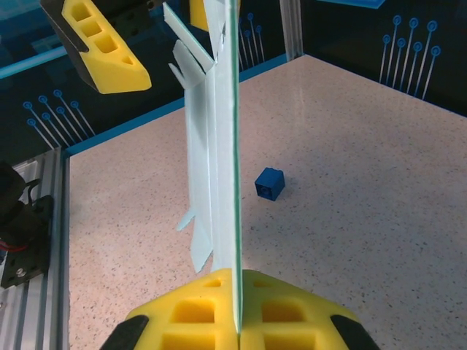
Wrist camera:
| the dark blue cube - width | 4 cm |
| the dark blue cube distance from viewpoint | 44 cm |
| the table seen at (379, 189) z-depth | 42 cm |
